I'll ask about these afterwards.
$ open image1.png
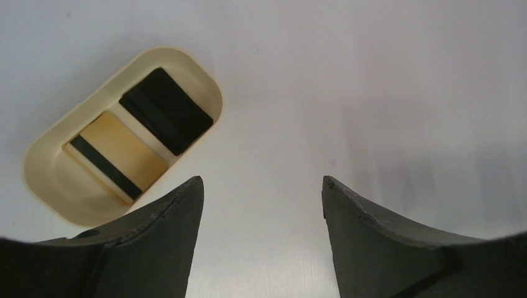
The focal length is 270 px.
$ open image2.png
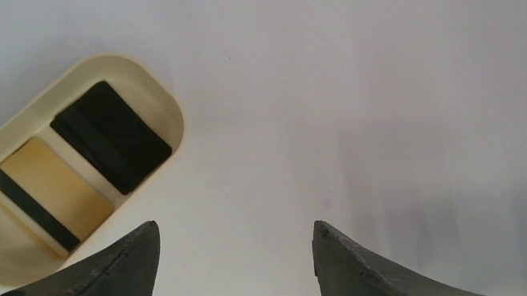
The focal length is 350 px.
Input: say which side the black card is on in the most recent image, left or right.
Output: Left.
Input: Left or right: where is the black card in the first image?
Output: Left.
